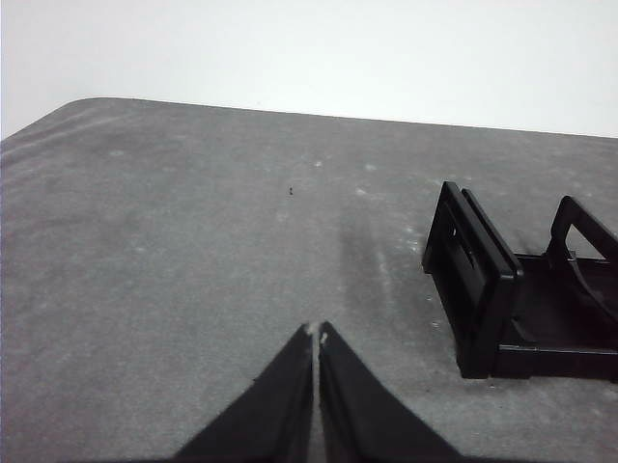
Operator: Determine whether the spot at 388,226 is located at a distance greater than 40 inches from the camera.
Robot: no
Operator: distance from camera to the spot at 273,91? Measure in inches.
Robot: approx. 27.2 inches
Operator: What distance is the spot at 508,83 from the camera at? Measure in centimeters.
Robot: approx. 67.6 centimeters
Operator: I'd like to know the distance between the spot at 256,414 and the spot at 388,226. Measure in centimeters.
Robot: approx. 35.7 centimeters
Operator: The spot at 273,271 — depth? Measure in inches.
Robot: approx. 13.7 inches
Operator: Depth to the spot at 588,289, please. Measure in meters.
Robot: approx. 0.315 meters
